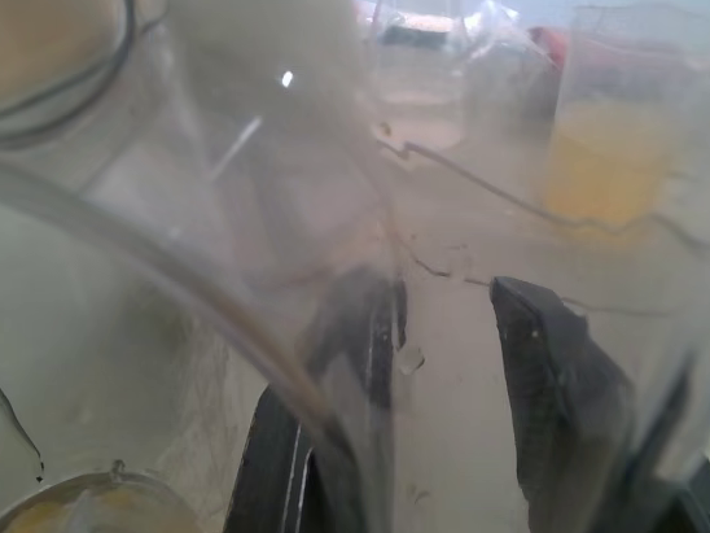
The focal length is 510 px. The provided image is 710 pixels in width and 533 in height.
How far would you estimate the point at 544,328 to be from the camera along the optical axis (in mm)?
75

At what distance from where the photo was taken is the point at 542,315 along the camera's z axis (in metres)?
0.08

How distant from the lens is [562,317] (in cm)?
7.7

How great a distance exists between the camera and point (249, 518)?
5.8 cm

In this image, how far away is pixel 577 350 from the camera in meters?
0.07

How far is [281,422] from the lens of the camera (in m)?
0.07
